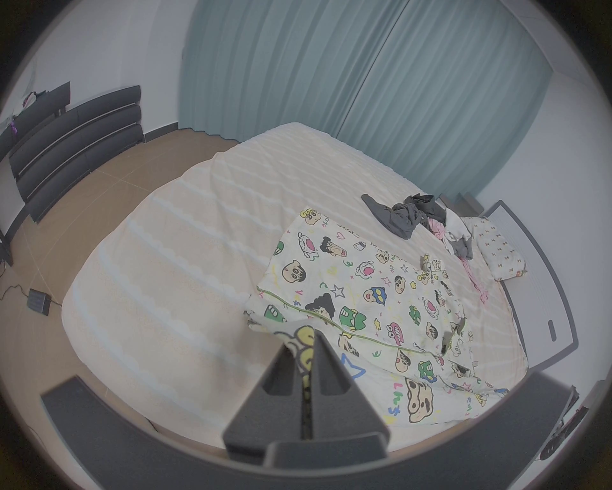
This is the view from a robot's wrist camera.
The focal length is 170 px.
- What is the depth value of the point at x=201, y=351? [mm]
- about 158 mm
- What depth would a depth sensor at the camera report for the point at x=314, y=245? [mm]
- about 335 mm
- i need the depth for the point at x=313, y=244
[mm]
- about 338 mm
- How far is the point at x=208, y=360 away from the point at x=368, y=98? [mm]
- about 1660 mm
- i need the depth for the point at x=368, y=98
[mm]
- about 991 mm
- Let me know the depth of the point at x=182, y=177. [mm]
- about 328 mm
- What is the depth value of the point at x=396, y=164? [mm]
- about 1343 mm
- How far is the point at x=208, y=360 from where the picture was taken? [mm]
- about 155 mm
